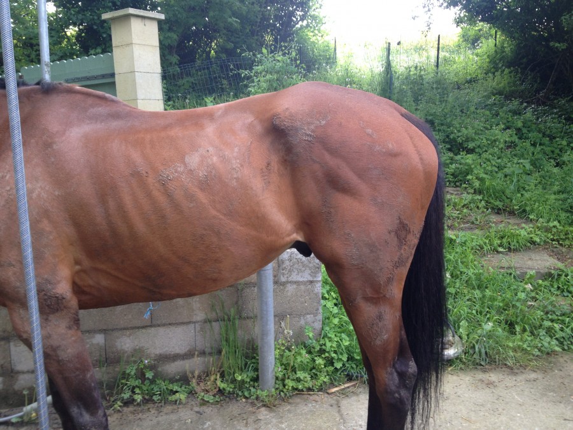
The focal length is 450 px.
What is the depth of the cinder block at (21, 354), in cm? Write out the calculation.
Opposite edges: (19, 340), (22, 372)
True size ≈ 20.2 cm
Size in the image = √((22 - 19)² + (372 - 340)²) = 32 px
Depth = focal length × true size / size in the image = 450 × 20.2 / 32 = 284.1 cm
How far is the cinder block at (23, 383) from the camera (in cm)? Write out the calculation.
Opposite edges: (13, 385), (35, 385)
True size ≈ 13.8 cm
Size in the image = 35 - 13 = 22 px
Depth = focal length × true size / size in the image = 450 × 13.8 / 22 = 282.3 cm
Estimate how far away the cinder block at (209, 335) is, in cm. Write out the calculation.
Opposite edges: (207, 321), (207, 353)
True size ≈ 22.0 cm
Size in the image = 353 - 321 = 32 px
Depth = focal length × true size / size in the image = 450 × 22.0 / 32 = 309.4 cm
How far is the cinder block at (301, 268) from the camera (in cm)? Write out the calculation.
Opposite edges: (277, 266), (321, 266)
True size ≈ 30.7 cm
Size in the image = 321 - 277 = 44 px
Depth = focal length × true size / size in the image = 450 × 30.7 / 44 = 314.0 cm
